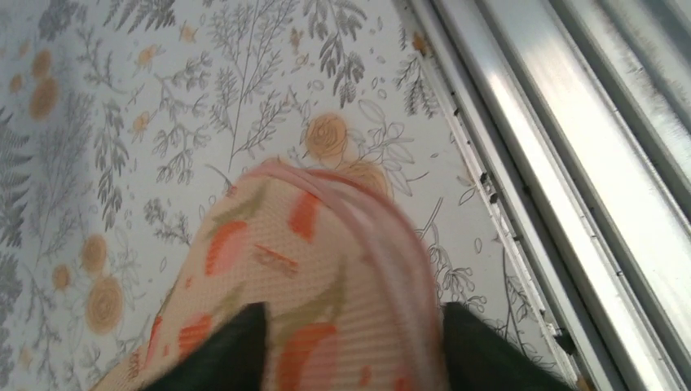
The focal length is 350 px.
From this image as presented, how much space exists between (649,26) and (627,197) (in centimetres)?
7.7

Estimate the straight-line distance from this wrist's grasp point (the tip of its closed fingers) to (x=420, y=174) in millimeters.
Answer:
105

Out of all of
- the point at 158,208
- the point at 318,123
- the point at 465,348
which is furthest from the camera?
the point at 158,208

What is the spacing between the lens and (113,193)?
0.267 meters

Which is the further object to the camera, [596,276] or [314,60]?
[314,60]

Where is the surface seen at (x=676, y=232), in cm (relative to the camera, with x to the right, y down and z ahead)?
(13.0, 1.5, 13.8)

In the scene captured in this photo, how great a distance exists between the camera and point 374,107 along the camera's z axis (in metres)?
0.199

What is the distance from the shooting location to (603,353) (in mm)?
142

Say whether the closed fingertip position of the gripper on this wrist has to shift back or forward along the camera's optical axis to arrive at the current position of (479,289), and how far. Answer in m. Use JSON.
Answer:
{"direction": "forward", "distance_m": 0.068}

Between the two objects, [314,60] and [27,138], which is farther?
[27,138]

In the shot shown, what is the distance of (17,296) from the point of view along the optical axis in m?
0.289

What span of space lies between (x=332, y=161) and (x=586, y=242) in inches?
5.08

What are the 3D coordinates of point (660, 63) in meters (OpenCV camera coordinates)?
(0.134, -0.056, 0.149)

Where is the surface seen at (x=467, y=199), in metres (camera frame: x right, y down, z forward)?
(0.059, 0.003, 0.172)

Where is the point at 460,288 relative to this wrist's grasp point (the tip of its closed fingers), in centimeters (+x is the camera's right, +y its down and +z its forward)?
(5.2, 1.0, 7.1)

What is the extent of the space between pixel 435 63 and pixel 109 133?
0.257m

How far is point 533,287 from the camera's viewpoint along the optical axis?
155mm

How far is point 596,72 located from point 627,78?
0.47 inches

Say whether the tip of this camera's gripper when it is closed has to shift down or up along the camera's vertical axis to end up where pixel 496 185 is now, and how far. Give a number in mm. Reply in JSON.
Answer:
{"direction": "up", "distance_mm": 39}

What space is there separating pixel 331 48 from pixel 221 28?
96 millimetres

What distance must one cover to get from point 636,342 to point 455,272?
0.072 meters

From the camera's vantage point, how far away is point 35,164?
12.30 inches

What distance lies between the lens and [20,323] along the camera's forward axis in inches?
11.05

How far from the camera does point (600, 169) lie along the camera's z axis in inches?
5.97

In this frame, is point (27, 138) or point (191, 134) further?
point (27, 138)

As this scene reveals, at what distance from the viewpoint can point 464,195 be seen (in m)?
0.173

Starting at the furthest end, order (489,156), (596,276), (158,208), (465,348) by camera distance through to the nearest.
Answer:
(158,208) → (489,156) → (596,276) → (465,348)
